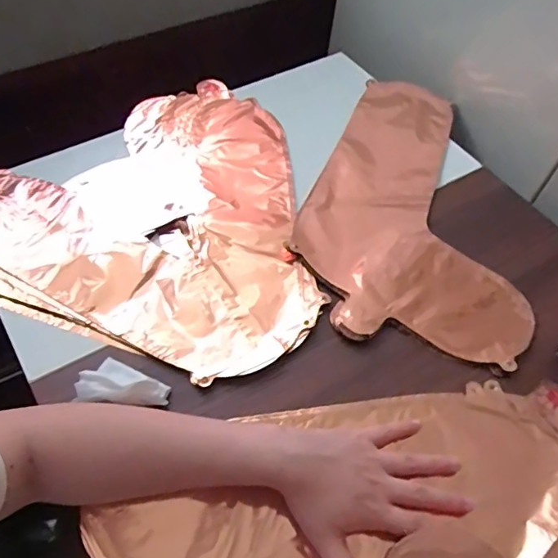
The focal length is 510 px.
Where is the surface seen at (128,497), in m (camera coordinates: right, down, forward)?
(-0.115, 0.167, 0.369)

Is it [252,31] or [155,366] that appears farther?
[252,31]

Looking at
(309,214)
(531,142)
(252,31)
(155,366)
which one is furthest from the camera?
(252,31)

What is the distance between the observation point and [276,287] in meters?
0.518

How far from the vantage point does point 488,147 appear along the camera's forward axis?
703 millimetres

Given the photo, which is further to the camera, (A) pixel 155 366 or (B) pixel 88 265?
(B) pixel 88 265

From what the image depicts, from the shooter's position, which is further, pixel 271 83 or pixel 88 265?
pixel 271 83

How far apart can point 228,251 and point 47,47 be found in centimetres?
74.5

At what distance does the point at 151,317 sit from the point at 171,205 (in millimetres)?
149

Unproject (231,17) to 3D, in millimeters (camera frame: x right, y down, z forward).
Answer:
(-89, -463, 949)

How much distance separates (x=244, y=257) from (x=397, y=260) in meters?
0.161

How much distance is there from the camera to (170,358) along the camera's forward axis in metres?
0.461

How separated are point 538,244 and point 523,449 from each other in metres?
0.249

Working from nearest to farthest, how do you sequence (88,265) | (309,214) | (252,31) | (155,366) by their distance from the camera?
(155,366) < (88,265) < (309,214) < (252,31)

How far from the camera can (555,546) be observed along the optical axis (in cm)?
39.2

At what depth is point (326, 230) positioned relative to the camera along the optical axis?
569mm

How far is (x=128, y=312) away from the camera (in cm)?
48.8

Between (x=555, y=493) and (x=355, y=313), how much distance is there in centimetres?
21.9

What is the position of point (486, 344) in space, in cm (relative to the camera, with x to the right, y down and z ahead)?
(19.4, 6.4, 49.7)

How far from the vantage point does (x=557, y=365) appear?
49.3 centimetres

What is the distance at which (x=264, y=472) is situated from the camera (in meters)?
0.371

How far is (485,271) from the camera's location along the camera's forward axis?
558 mm

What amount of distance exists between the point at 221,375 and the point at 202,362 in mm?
22
